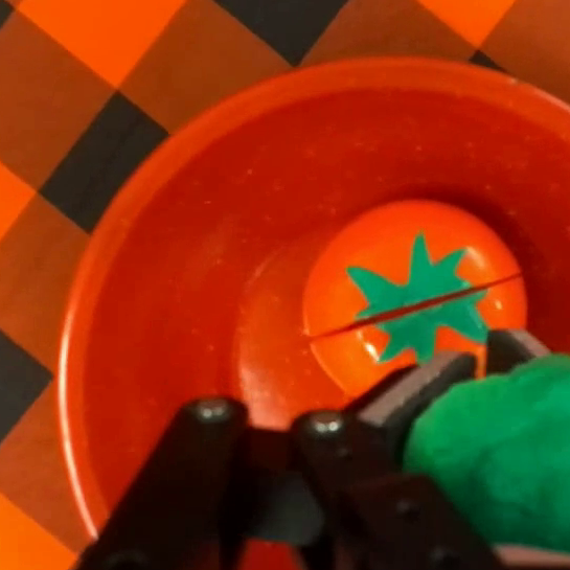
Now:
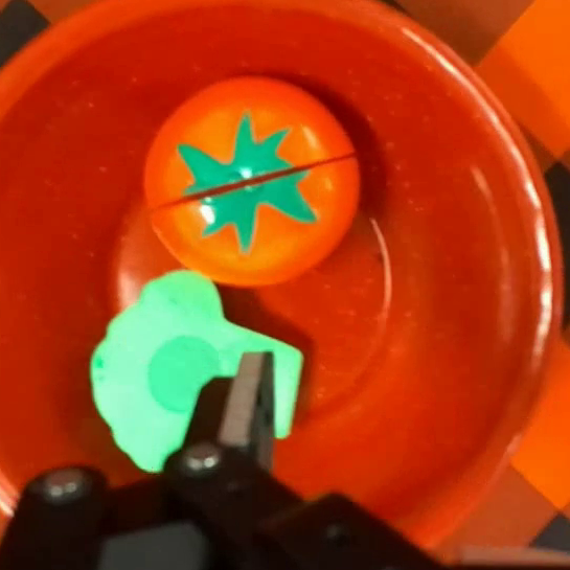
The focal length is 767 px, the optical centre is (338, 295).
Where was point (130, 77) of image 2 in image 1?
[246, 173]
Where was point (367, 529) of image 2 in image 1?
on the gripper
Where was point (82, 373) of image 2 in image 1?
hidden
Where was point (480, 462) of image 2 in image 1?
out of view
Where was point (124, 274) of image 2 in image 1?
[243, 366]
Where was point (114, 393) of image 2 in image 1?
hidden
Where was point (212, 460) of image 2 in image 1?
on the gripper
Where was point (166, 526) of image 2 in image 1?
on the gripper
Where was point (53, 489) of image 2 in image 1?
on the gripper
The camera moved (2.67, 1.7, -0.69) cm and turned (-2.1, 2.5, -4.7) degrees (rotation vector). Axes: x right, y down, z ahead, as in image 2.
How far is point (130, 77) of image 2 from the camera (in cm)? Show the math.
Same point in image 1: (246, 173)
Lens distortion: small
Without the rotation = (246, 173) rotated by (2.1, -2.5, 4.7) degrees = (223, 135)
Parallax in x = 223 - 130 = 93 px
Pixels from centre = 223 - 338 = -115 px
Depth = (focal length * move right - pixels from centre * move ahead) / parallax = (767 * 2.67 - (-115) * (-0.69)) / 93 = (2047.89 - 79.35) / 93 = 1968.54 / 93 = 21.2 cm
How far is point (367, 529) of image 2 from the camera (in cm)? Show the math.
Same point in image 1: it moves with the camera, so can't triangulate
Depth by eye: about 9.3 cm
